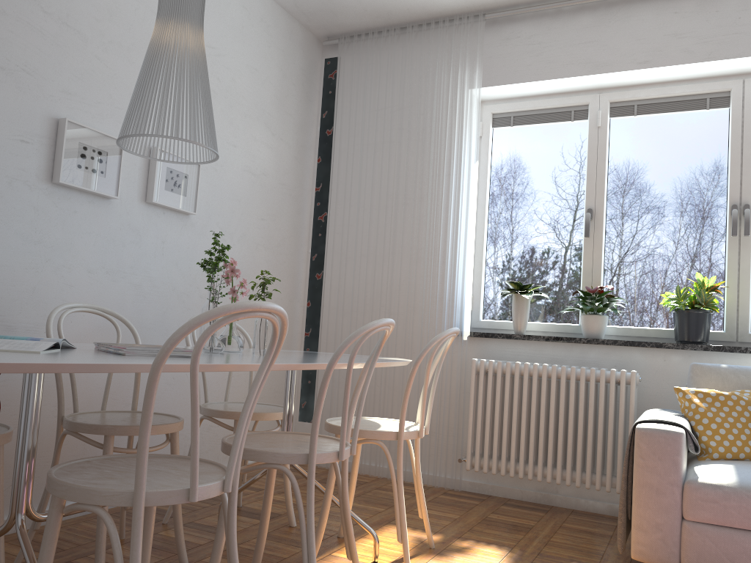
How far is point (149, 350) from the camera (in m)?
1.775
